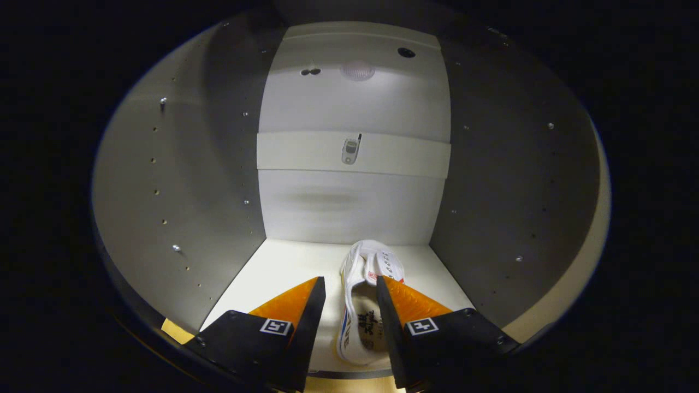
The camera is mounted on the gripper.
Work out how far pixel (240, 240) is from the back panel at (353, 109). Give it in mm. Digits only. 307
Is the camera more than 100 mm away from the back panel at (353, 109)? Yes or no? yes
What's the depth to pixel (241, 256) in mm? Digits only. 236
